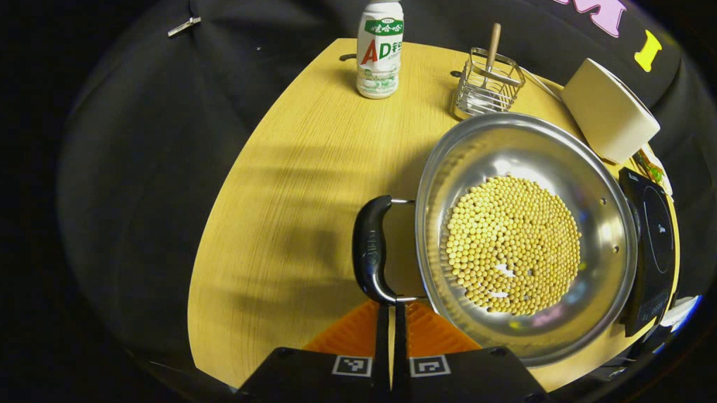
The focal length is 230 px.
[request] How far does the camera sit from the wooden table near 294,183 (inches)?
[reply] 9.5 in.
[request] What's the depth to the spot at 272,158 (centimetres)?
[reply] It's roughly 25.7 cm from the lens.
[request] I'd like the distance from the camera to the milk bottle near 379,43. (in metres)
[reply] The camera is 0.211 m from the milk bottle near 379,43.
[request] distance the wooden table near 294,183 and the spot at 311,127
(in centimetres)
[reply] Around 9.4 cm.
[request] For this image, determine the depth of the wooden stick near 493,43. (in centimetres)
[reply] Depth: 21.8 cm.
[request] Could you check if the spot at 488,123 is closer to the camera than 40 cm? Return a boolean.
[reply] true
